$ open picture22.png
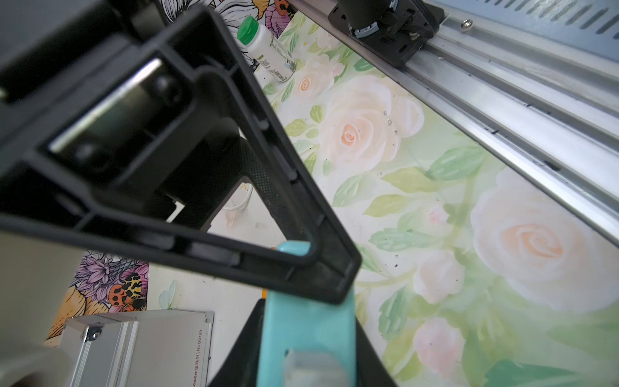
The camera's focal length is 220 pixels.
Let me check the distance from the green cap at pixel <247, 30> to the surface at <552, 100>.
385 mm
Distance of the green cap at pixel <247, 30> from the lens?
355 mm
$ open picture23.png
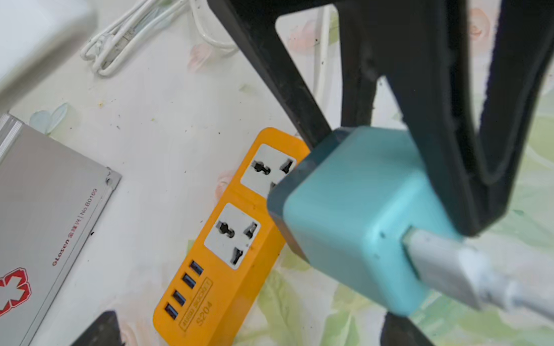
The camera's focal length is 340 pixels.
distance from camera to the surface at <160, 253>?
301 mm
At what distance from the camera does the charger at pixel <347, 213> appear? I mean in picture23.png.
90 mm
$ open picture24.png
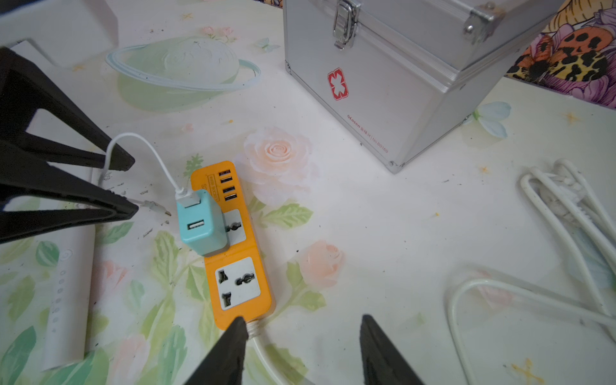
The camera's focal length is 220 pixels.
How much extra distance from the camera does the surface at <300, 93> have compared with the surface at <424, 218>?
89 mm
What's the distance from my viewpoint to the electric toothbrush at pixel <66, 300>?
190 mm
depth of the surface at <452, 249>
237 mm
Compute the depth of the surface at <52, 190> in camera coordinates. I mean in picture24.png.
132 mm
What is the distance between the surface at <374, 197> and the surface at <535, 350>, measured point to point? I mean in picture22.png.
156 mm
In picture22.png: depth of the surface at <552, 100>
174 mm
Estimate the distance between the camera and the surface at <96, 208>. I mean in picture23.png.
338 mm
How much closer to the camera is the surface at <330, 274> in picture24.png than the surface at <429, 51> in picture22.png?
34 mm
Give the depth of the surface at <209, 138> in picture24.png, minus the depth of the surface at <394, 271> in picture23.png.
209 mm
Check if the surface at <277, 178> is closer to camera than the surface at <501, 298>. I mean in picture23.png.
no
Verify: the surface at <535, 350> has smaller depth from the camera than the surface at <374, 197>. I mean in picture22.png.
yes
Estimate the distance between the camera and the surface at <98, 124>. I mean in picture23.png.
407 mm
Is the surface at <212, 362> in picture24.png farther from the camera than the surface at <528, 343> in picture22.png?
no
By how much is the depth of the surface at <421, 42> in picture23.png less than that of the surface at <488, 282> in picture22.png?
106 mm
